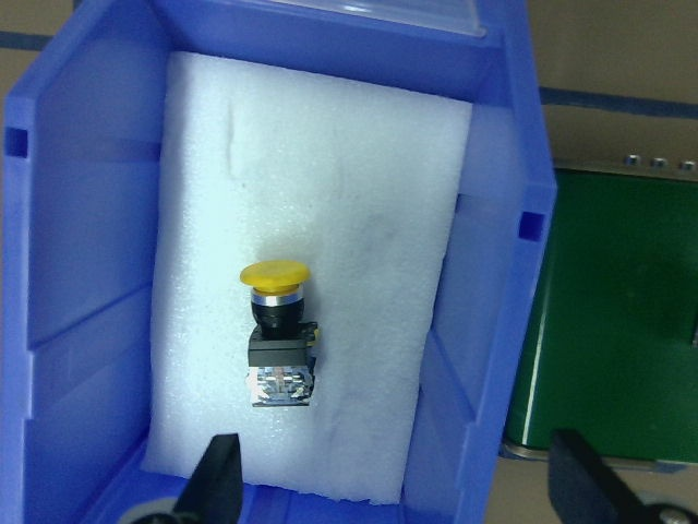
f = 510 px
You're trying to reach the yellow-capped button at pixel (x=269, y=275). Move left or right?
Looks like left.

Give the up/down error between the gripper's forward axis and the yellow-capped button at pixel (x=269, y=275), measured in the wrist camera view.
Estimate: 3.9 cm up.

Along the direction of approach, how far does the yellow-capped button at pixel (x=269, y=275) lie ahead of the tips?
11.1 cm or so.

